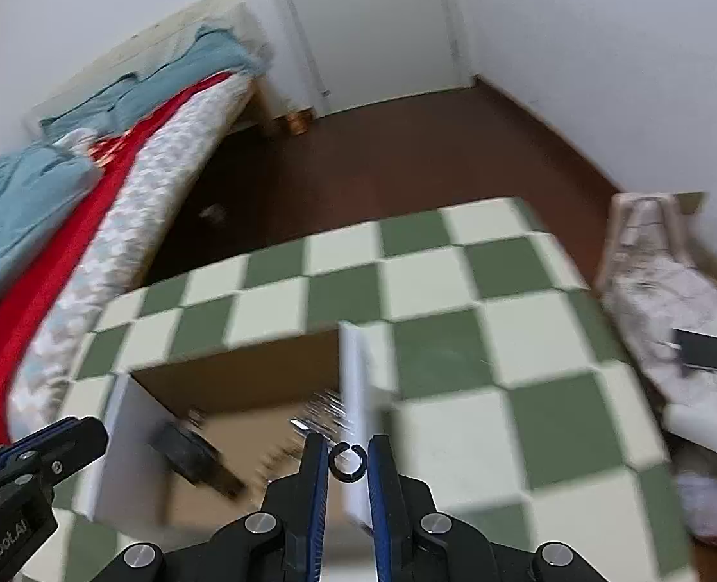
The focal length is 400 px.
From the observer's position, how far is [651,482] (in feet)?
0.571

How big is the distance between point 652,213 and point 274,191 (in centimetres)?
133.2

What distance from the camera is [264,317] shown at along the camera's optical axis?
14.12 inches

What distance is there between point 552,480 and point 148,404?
0.288 metres

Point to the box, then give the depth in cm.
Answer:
(353,384), 19.9 cm

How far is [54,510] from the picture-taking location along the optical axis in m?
0.248

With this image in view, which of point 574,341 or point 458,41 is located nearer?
point 574,341

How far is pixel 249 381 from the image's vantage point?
10.35 inches

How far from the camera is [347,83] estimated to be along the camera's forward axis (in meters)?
1.986

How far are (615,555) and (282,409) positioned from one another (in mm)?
249

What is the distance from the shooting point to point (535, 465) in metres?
0.207

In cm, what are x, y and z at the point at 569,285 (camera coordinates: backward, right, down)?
(-30.1, 17.8, -0.9)

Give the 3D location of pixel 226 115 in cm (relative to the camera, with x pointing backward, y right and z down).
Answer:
(-125.4, -45.5, -63.5)

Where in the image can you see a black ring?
[347,461]

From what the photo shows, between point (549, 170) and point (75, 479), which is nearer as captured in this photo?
point (75, 479)

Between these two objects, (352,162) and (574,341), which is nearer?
(574,341)

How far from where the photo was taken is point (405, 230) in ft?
1.321

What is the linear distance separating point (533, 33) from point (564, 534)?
1555mm

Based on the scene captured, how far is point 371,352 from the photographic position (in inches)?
11.85
